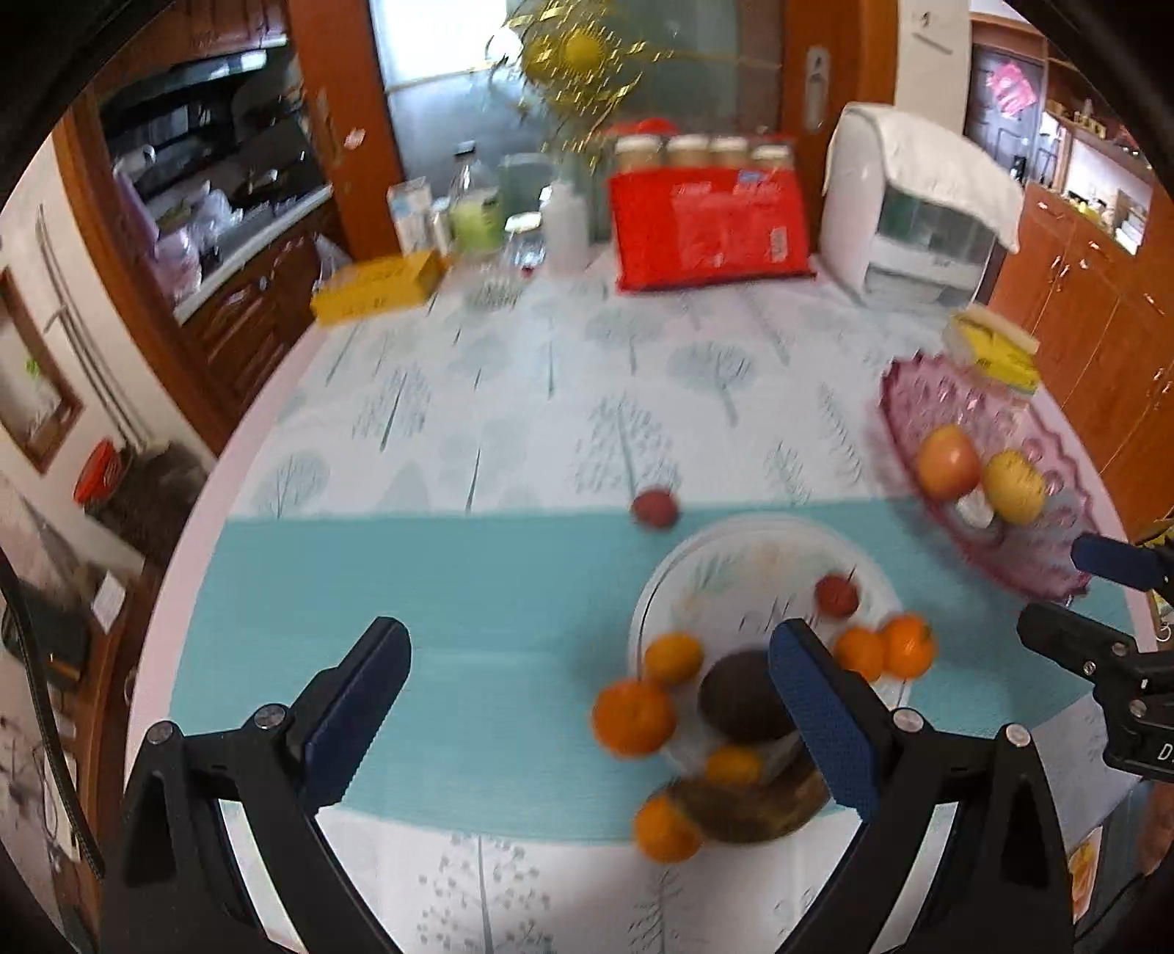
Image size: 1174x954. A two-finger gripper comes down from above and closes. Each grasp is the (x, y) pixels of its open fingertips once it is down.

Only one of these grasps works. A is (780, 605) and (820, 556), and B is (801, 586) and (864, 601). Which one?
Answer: B

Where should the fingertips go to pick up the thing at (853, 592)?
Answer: [[813, 639], [849, 574]]

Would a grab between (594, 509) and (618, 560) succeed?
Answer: No

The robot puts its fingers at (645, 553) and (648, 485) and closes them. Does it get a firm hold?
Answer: Yes

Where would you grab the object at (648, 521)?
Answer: [[617, 535], [690, 503]]

